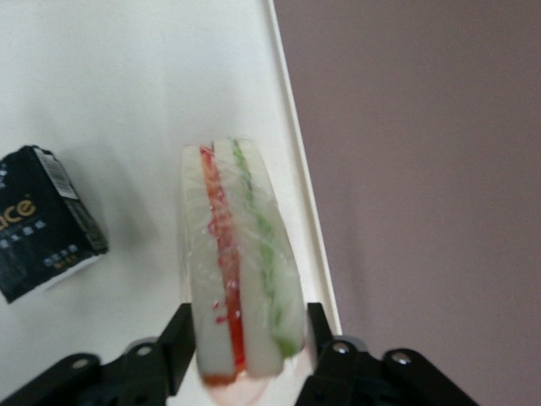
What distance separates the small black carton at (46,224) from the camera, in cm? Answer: Somewhere near 17.3 cm.
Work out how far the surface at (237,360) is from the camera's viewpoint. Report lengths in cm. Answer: Close to 11.9 cm.
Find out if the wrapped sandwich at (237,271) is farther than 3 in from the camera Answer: yes
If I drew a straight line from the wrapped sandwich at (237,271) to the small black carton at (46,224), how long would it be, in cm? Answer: It's about 11.8 cm.
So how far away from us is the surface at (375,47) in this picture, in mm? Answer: The camera is 245 mm from the surface at (375,47).
